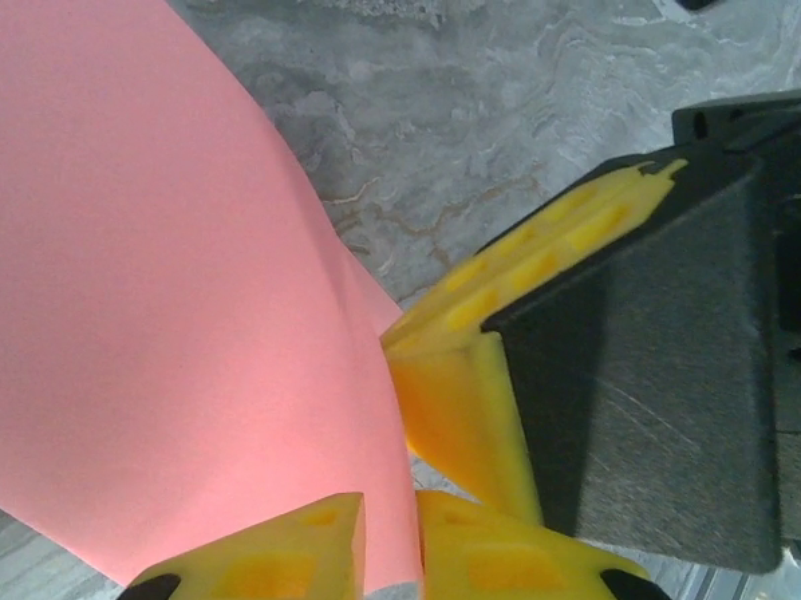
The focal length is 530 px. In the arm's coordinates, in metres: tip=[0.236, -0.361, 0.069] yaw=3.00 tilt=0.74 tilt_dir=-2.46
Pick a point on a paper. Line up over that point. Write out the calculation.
Paper: at (145, 268)
Spot straight below the gripper: (281, 467)
Offset right in the image ≈ -0.034 m
Offset up in the image ≈ 0.049 m
Image right, in the arm's axes = (cos(yaw), sin(yaw)) = (cos(3.00), sin(3.00)) = (-0.990, 0.141)
Image up, in the arm's axes = (-sin(yaw), cos(yaw)) = (-0.141, -0.990)
Move = offset right × image right + offset up × image up = -0.034 × (-0.990, 0.141) + 0.049 × (-0.141, -0.990) = (0.027, -0.053) m
Target = tip + move = (0.236, -0.361) + (0.027, -0.053) = (0.263, -0.414) m
Length of the move = √(0.027² + (-0.053)²) = 0.059 m
Lined up before the move (within 0.02 m)? 0.059 ≥ 0.02, so no
